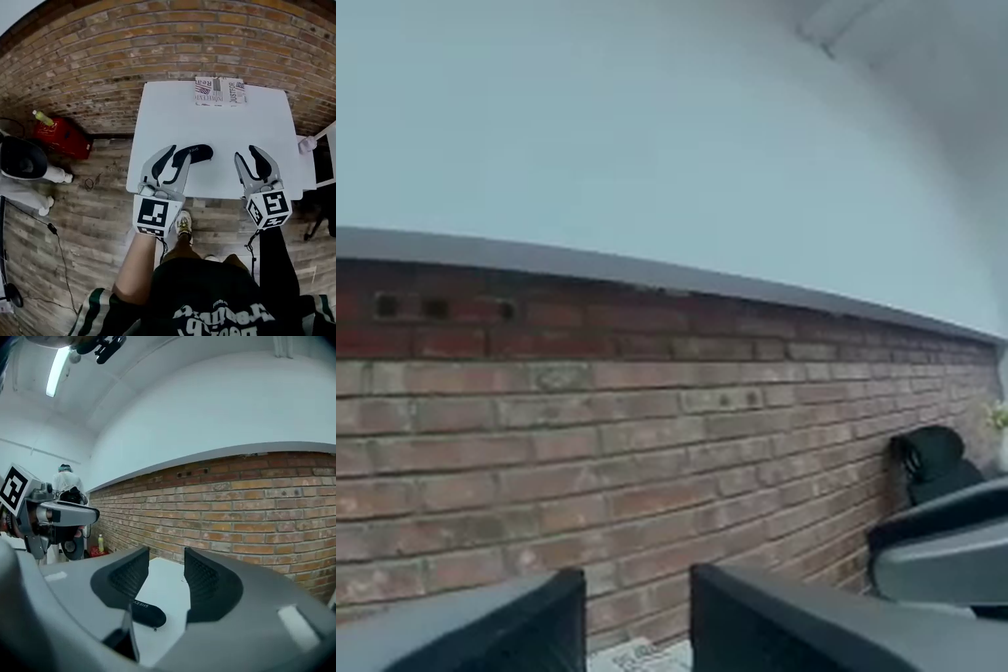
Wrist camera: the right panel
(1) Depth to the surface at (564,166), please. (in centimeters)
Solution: The depth is 63.0 centimeters.
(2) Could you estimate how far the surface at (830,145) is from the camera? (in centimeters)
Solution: The depth is 129.7 centimeters.
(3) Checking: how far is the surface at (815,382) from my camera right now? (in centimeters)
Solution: The depth is 106.7 centimeters.
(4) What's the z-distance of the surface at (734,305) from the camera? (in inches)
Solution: About 38.2 inches from the camera.
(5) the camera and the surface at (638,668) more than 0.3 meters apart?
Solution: yes
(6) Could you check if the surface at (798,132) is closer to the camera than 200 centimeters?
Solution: yes
